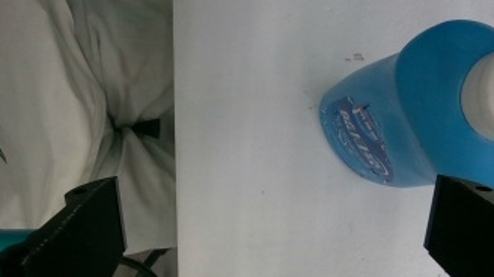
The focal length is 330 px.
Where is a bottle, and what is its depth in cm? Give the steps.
Location: (445, 110)
Endpoints: (431, 183), (451, 21)
Size in the image = √((451 - 431)² + (183 - 21)²) = 163 px
Real size ≈ 6.8 cm
Distance from the camera = focal length · real size / size in the image = 330 · 6.8 / 163 = 13.8 cm
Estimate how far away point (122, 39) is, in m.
0.404
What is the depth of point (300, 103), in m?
0.294
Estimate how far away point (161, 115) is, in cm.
46.5
